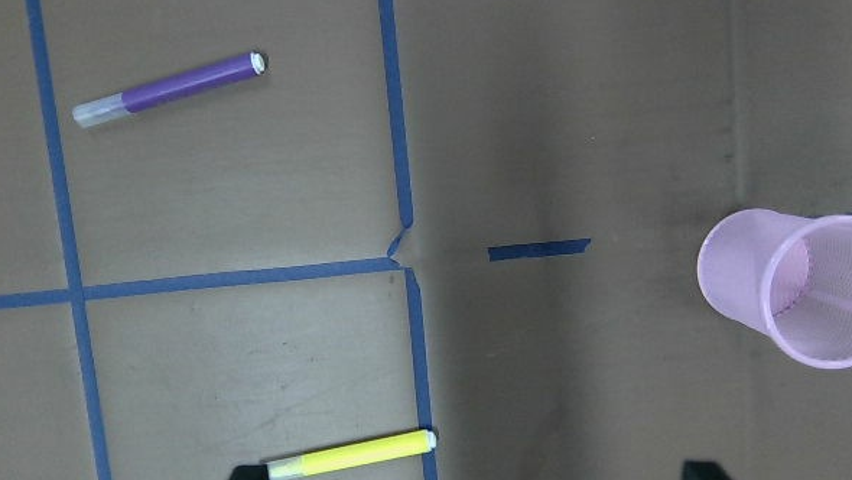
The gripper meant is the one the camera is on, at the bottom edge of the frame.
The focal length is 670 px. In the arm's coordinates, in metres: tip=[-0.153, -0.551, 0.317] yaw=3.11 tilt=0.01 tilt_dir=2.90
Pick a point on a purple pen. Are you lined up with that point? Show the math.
Purple pen: pixel (236, 68)
Spot straight below the gripper: (439, 261)
Gap right in the image ≈ -0.137 m
Gap up in the image ≈ 0.136 m
Image right, in the arm's axes = (cos(yaw), sin(yaw)) = (cos(3.11), sin(3.11)) = (-1.000, 0.032)
Image up, in the arm's axes = (-sin(yaw), cos(yaw)) = (-0.032, -1.000)
Move = gap right · image right + gap up · image up = -0.137 · (-1.000, 0.032) + 0.136 · (-0.032, -1.000) = (0.133, -0.140) m
Goal = tip + move = (-0.153, -0.551) + (0.133, -0.140) = (-0.020, -0.691) m
Distance to move = √(0.133² + (-0.140)²) = 0.193 m
Lined up (within 0.02 m)? 0.193 ≥ 0.02, so no
